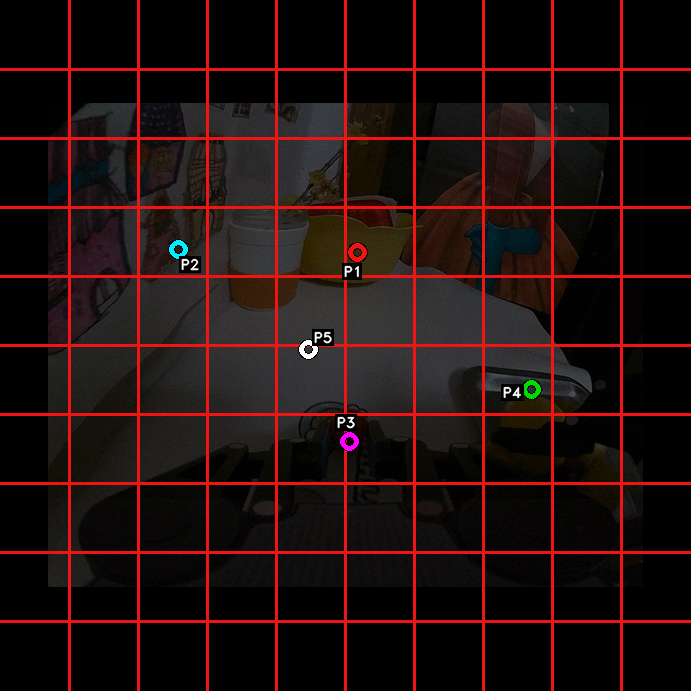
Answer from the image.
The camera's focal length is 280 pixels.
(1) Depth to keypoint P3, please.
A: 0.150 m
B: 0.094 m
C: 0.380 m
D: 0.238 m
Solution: A
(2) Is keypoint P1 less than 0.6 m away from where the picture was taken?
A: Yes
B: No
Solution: A
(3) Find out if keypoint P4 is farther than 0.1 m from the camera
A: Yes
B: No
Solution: A
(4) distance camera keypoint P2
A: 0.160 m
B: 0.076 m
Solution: A
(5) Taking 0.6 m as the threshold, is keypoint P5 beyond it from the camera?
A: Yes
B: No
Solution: B
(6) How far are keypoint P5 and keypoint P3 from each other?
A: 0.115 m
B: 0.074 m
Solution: A
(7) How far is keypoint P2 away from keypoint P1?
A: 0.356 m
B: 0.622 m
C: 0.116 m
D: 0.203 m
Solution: D
